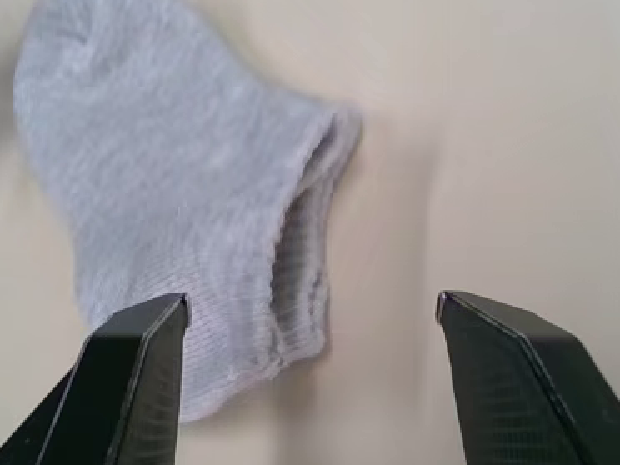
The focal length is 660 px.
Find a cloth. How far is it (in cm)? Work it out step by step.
Location: (189, 172)
Edge pixels: (88, 321), (247, 71)
Apparent size = sqrt((247 - 88)**2 + (321 - 71)**2) = 296 px
Real size ~ 8.5 cm
Depth = focal length * real size / apparent size = 660 * 8.5 / 296 = 19.0 cm
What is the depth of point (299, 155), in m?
0.162
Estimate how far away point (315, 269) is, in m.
0.163
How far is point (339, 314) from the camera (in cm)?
15.8
